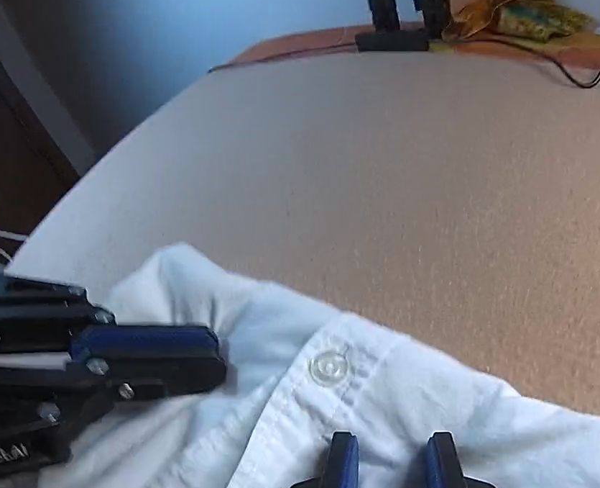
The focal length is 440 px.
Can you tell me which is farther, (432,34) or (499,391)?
(432,34)

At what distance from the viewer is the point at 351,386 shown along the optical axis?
0.129 m

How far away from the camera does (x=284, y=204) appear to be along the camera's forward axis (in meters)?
0.251

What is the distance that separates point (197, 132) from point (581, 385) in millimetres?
356

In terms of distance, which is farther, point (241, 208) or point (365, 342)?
point (241, 208)

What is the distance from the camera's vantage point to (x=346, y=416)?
0.407ft

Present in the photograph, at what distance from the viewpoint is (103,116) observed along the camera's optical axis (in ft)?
4.122

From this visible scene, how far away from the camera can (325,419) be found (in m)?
0.126

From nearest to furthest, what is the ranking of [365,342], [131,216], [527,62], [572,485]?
[572,485]
[365,342]
[527,62]
[131,216]

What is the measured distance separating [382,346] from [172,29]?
0.764 m

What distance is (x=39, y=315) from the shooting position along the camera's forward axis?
16.1 centimetres

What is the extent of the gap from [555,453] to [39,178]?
1696 millimetres

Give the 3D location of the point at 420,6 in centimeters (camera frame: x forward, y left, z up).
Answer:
(34.3, -9.2, 21.4)

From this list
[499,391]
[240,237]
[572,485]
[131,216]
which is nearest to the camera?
[572,485]

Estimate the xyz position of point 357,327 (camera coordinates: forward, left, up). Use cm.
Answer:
(14.2, -1.9, -2.7)

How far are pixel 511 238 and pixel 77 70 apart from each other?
1333 millimetres

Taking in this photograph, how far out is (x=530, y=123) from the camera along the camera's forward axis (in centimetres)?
22.6

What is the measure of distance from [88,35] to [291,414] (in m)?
1.133

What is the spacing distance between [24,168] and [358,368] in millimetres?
1616

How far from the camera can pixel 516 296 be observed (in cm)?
15.5

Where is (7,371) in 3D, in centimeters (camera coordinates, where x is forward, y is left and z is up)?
(12.1, 10.1, -3.5)

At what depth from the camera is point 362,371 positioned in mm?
130

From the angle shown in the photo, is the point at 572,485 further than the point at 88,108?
No
